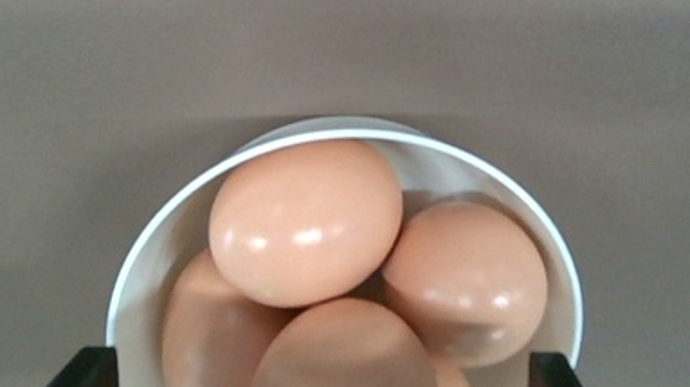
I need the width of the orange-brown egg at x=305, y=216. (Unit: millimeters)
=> Probably around 48 mm.
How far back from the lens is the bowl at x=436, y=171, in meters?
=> Roughly 0.189 m.
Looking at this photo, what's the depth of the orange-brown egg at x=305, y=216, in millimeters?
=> The orange-brown egg at x=305, y=216 sits about 160 mm away.
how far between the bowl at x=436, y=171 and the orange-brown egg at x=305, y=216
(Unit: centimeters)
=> 4.4 cm
